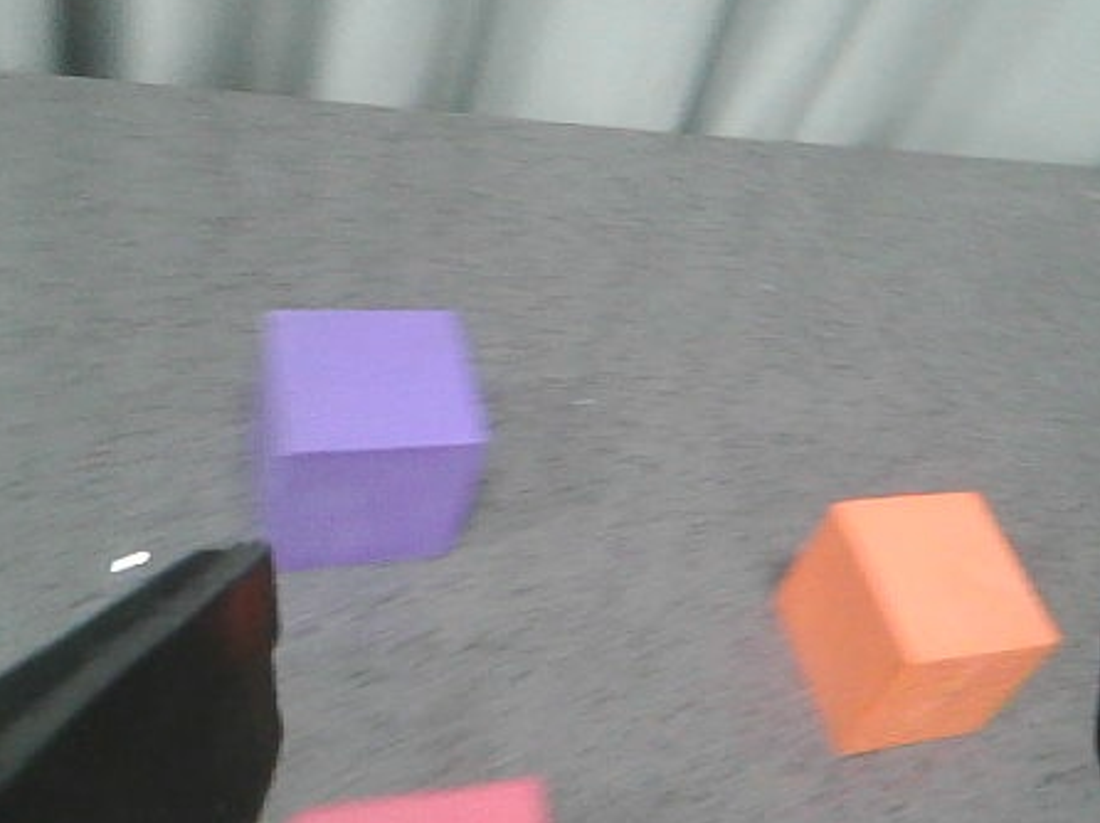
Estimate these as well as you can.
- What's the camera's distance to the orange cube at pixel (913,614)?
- 38.3 centimeters or so.
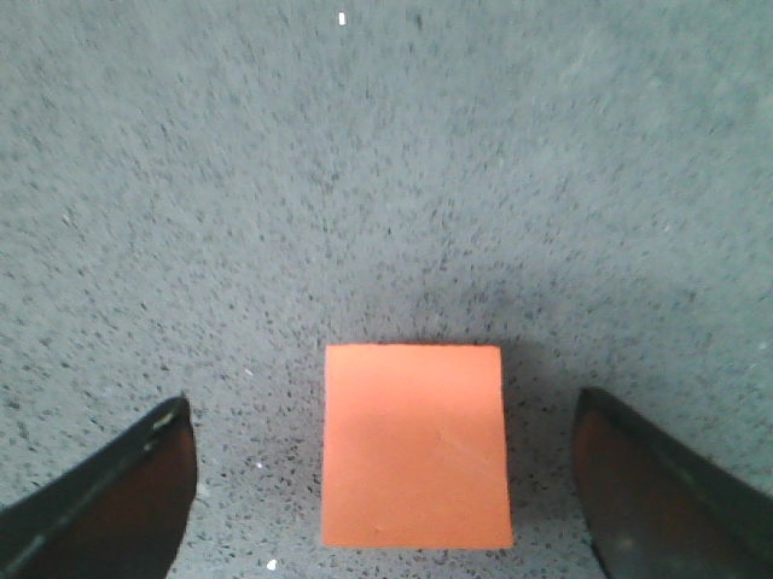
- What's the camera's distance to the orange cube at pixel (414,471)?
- 18.7 centimeters or so.
